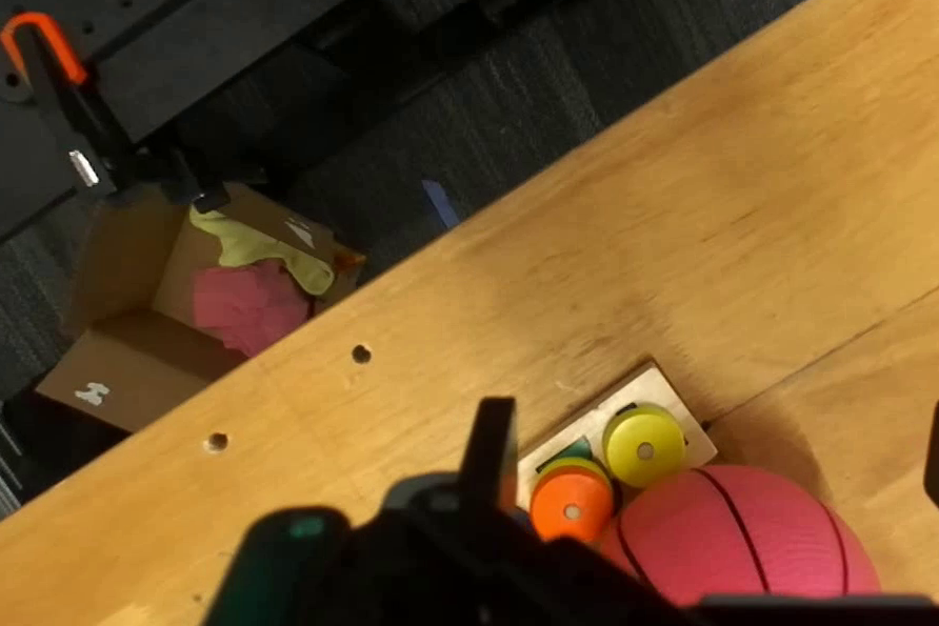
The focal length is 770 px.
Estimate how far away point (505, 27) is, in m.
1.17
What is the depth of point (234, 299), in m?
1.19
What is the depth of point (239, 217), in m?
1.03
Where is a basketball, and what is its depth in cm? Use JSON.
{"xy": [724, 531], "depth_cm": 28.7}
